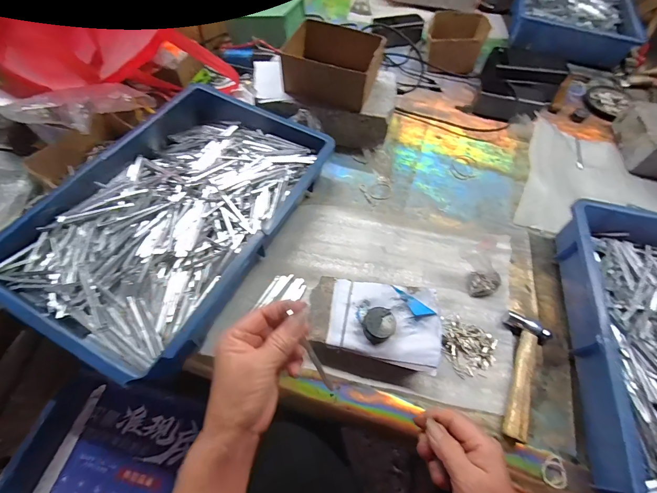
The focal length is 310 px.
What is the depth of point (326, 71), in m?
0.508
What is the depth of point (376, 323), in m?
0.372
